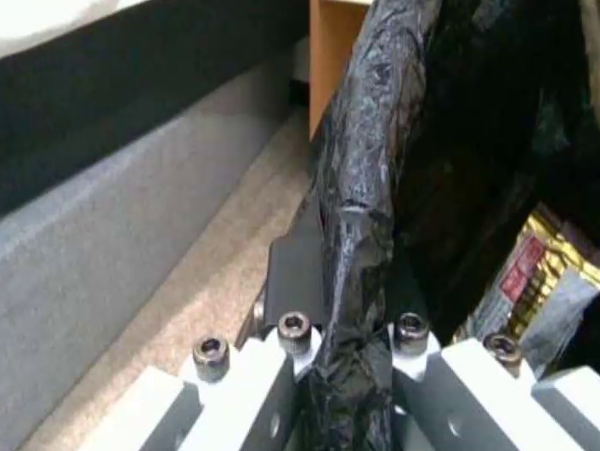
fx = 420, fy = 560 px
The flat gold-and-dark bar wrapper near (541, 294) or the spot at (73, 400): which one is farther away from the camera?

Given the flat gold-and-dark bar wrapper near (541, 294) and the spot at (73, 400), the farther one from the lens is the spot at (73, 400).

